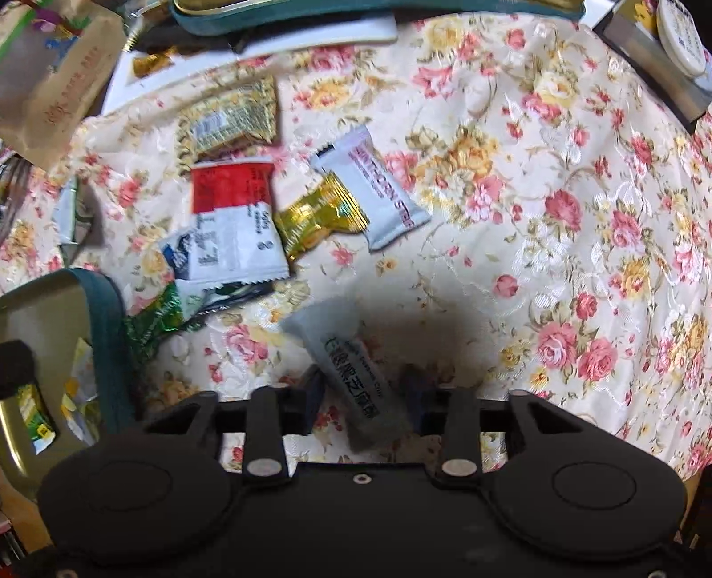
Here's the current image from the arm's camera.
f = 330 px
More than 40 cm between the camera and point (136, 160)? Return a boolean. false
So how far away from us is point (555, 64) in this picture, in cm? 15.4 cm
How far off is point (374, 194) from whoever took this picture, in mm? 156 mm
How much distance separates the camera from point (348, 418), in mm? 165 mm
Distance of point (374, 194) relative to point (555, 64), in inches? 6.3 in
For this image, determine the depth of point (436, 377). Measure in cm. 16.3 cm
